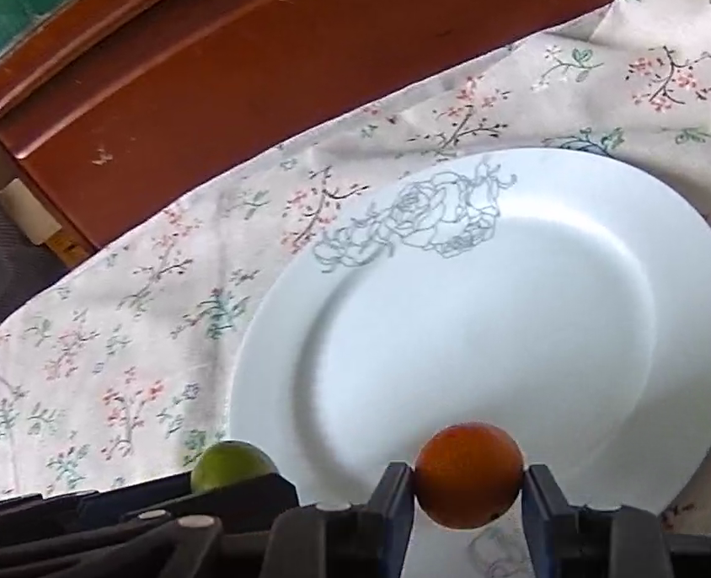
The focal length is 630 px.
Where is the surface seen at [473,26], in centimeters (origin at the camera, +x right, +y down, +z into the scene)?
(6.3, -15.3, 33.7)

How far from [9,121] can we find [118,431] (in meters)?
0.216

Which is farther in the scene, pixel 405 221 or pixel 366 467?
pixel 405 221

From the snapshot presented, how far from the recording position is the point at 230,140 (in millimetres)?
387

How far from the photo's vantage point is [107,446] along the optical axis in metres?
0.312

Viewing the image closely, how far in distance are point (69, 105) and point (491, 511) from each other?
13.82 inches

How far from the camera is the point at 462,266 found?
26.3cm

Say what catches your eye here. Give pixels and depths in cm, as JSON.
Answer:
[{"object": "orange fruit", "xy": [469, 475], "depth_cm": 13.3}]

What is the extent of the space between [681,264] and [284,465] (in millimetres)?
165

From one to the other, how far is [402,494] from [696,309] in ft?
0.422

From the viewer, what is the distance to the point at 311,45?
344 millimetres

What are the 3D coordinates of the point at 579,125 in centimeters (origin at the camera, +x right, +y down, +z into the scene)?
(10.8, -8.3, 29.1)

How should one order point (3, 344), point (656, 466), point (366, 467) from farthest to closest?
point (3, 344)
point (366, 467)
point (656, 466)

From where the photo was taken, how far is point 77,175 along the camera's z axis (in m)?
0.395

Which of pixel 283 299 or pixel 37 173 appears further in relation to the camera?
pixel 37 173

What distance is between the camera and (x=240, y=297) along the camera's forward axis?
13.03 inches

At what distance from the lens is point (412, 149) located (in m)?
0.335

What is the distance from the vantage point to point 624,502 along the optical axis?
0.525 feet
